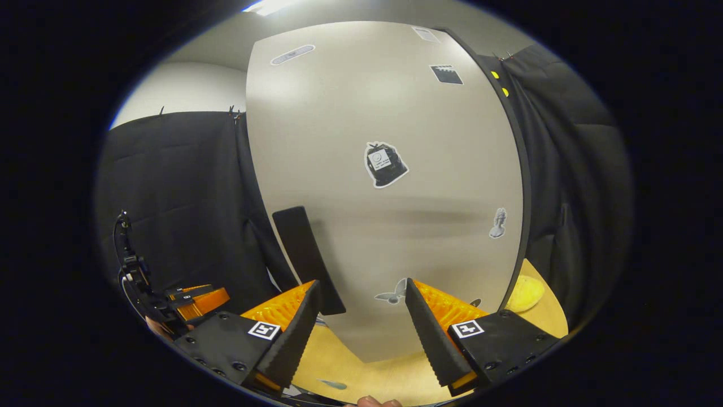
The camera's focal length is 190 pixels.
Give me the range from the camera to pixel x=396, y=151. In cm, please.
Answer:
~19.8 centimetres
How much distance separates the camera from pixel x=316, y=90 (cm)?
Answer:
~18.4 centimetres
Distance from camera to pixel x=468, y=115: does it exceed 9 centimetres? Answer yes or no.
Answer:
yes
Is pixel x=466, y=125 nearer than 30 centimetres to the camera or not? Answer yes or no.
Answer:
yes
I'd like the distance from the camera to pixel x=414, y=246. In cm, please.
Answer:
~22.3 centimetres
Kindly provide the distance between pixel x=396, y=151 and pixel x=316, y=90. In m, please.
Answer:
~0.140 metres
